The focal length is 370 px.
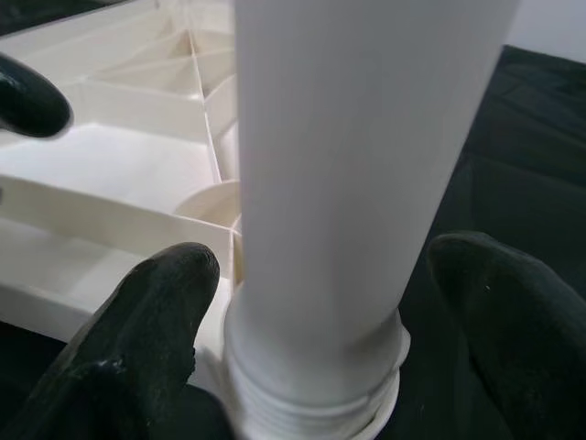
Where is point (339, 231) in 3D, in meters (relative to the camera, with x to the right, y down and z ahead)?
(0.008, 0.003, 0.064)

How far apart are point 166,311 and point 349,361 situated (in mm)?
53

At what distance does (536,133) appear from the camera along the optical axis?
35.3 centimetres

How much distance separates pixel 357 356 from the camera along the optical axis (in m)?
0.098

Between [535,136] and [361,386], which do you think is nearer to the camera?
[361,386]

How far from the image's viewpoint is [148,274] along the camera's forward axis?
0.074 meters

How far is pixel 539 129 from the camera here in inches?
14.17

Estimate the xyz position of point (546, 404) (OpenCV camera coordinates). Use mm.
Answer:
(42, 31, 60)

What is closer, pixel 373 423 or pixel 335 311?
pixel 335 311

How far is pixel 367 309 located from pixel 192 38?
45.4 centimetres

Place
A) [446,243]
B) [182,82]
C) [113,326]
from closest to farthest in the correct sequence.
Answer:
[113,326] → [446,243] → [182,82]

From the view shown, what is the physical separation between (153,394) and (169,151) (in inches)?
8.50

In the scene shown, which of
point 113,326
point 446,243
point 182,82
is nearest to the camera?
point 113,326

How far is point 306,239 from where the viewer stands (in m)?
0.068

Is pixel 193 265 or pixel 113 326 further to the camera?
pixel 193 265

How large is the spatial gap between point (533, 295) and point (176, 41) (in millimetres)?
455

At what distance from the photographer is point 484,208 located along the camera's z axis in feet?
0.813

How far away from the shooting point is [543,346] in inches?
2.44

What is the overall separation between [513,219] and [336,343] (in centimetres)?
20.5

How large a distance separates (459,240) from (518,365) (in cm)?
2.8

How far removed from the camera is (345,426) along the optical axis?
4.10 inches

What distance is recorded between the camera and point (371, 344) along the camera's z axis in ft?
0.311

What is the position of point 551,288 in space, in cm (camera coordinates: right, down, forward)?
(4.8, 1.3, 6.6)
